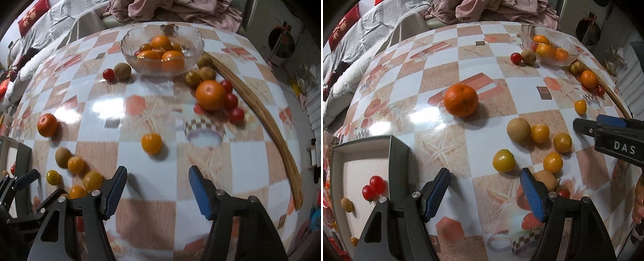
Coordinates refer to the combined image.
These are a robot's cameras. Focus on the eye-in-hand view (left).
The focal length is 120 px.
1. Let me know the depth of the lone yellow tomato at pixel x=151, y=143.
The camera is 118 millimeters from the lone yellow tomato at pixel x=151, y=143.
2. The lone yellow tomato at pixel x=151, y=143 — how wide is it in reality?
It measures about 21 millimeters.
